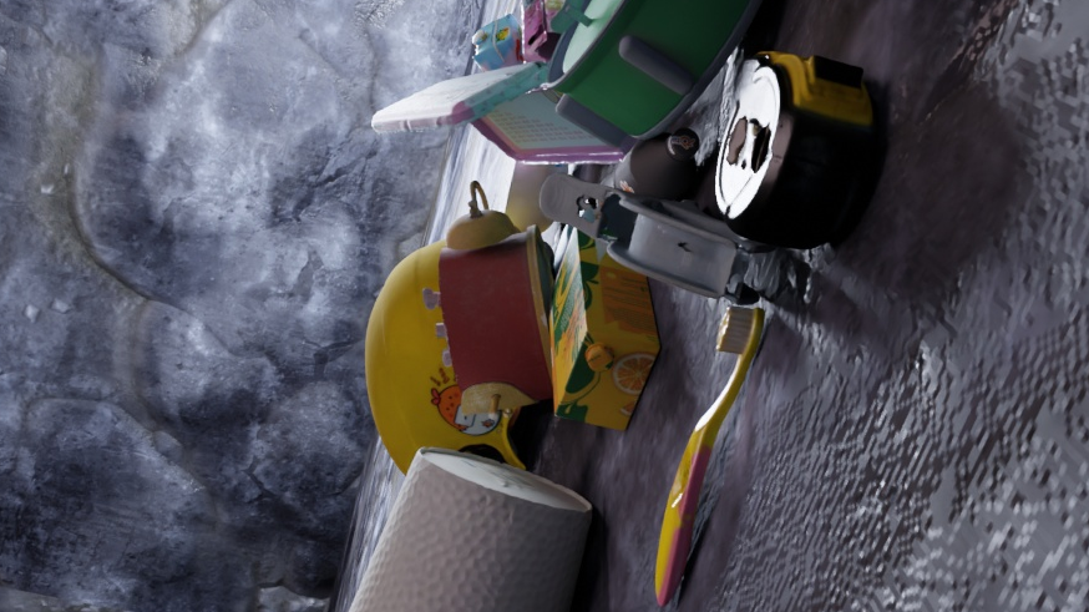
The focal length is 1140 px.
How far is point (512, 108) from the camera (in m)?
0.754
